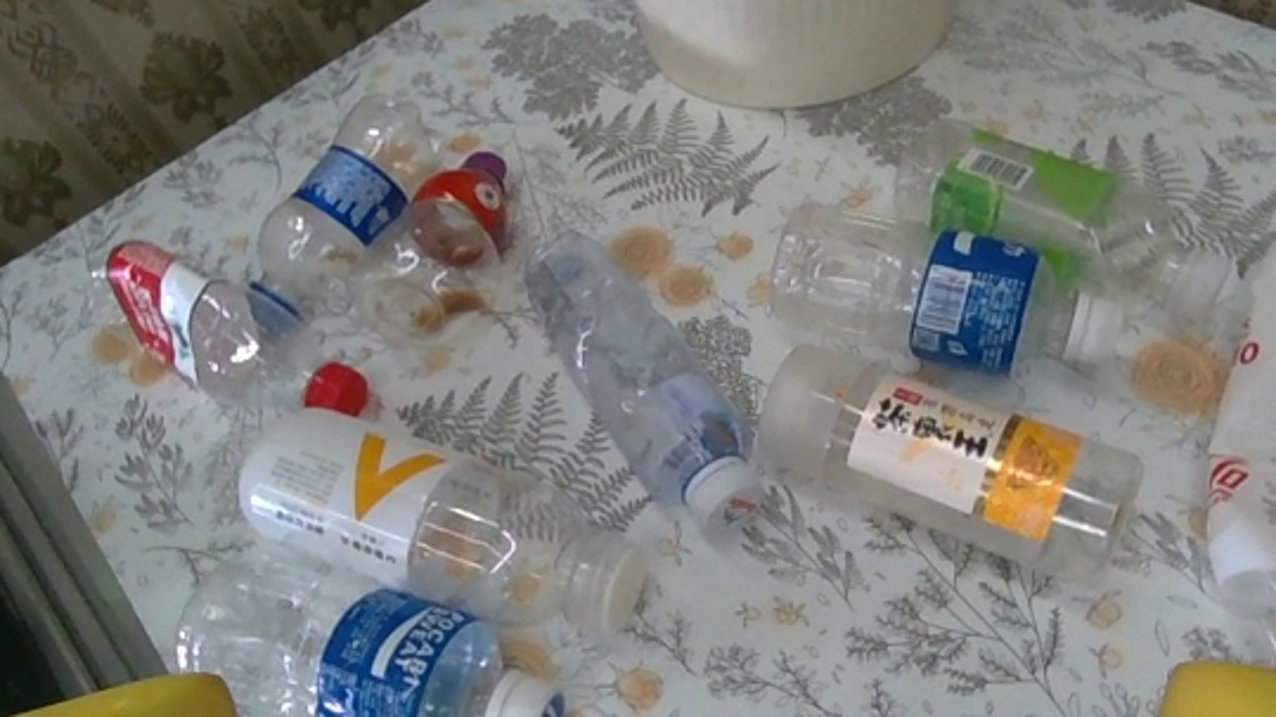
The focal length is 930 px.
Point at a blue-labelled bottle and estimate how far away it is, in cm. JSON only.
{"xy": [630, 363], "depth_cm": 43.7}
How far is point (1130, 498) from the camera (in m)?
0.349
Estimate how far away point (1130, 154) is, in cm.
52.7
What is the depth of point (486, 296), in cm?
54.2
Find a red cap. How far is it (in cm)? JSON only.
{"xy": [337, 386], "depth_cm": 48.0}
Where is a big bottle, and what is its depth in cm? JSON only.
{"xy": [488, 540], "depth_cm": 38.6}
